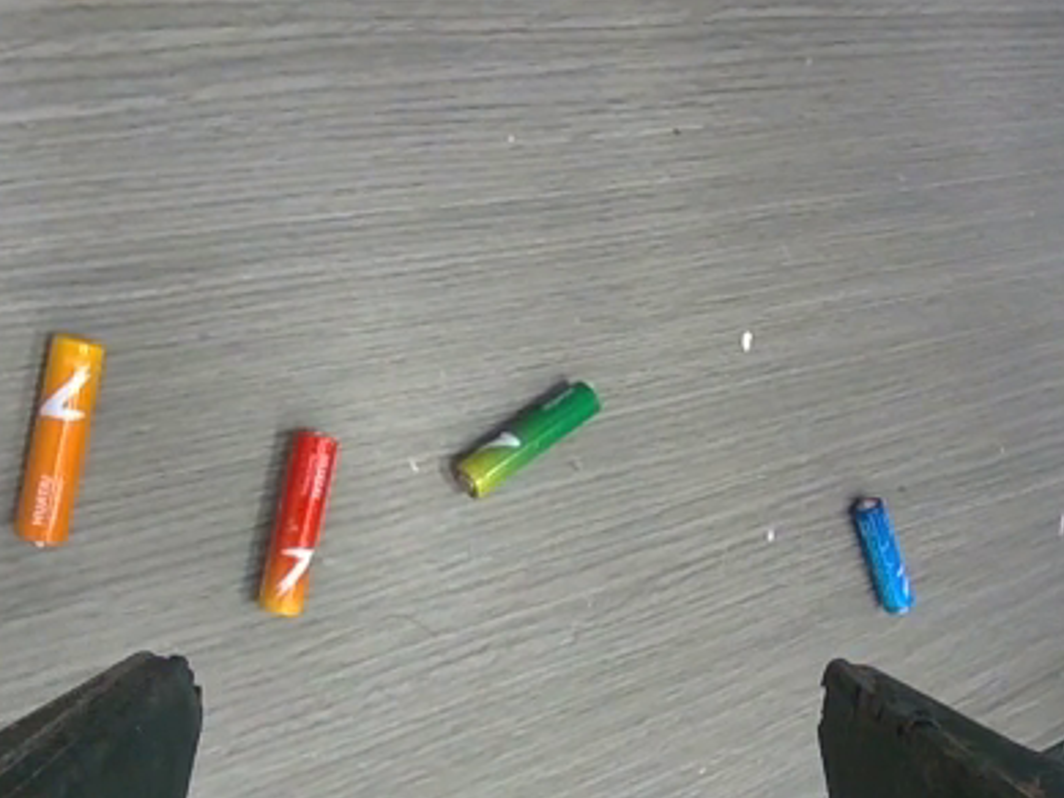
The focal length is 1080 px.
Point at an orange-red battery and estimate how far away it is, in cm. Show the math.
Position in the image: (283, 597)
Opposite edges: (278, 613), (319, 431)
Size in the image = sqrt((319 - 278)^2 + (613 - 431)^2) = 187 px
True size ≈ 4.3 cm
Depth = focal length * true size / size in the image = 1080 * 4.3 / 187 = 24.8 cm
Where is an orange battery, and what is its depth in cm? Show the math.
Position in the image: (75, 362)
Opposite edges: (35, 544), (80, 339)
Size in the image = sqrt((80 - 35)^2 + (544 - 339)^2) = 210 px
True size ≈ 4.3 cm
Depth = focal length * true size / size in the image = 1080 * 4.3 / 210 = 22.1 cm
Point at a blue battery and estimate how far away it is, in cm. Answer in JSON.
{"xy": [871, 515], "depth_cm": 35.3}
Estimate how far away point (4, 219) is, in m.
0.212
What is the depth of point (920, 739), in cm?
11.2
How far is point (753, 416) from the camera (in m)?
0.327
